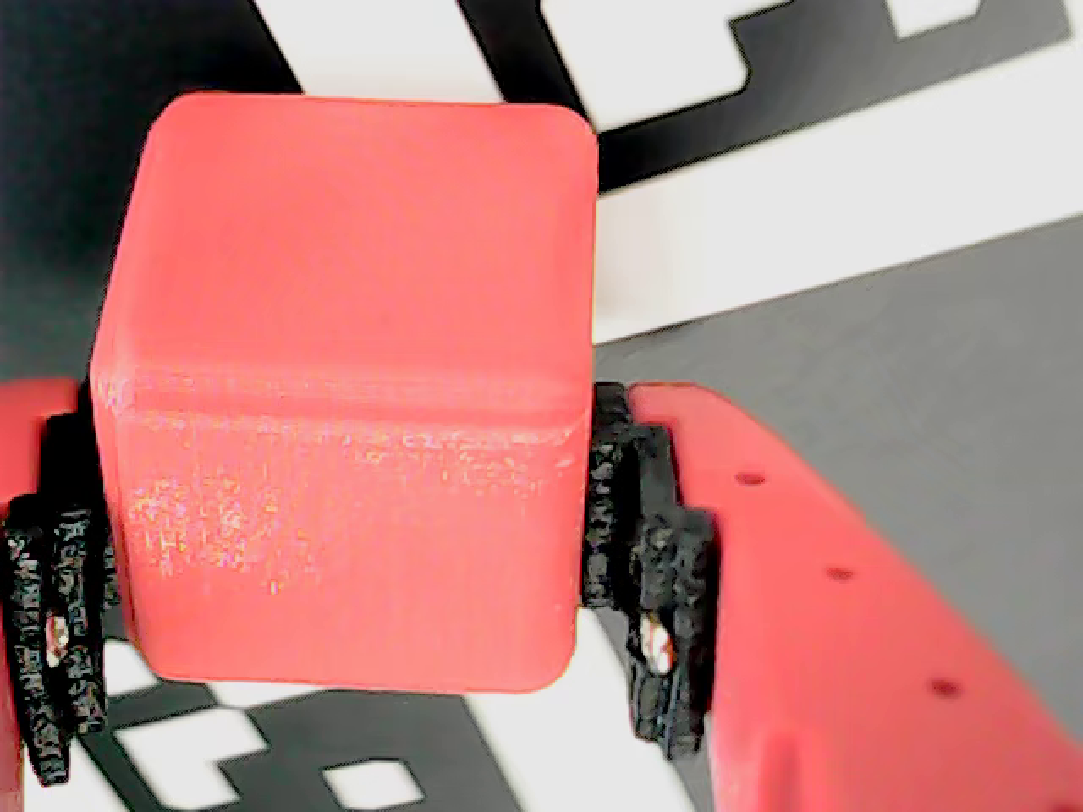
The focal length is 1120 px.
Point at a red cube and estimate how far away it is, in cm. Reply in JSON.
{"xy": [340, 367], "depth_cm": 10.8}
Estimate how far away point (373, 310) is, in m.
0.112
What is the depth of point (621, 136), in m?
0.149
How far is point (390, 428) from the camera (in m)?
0.109
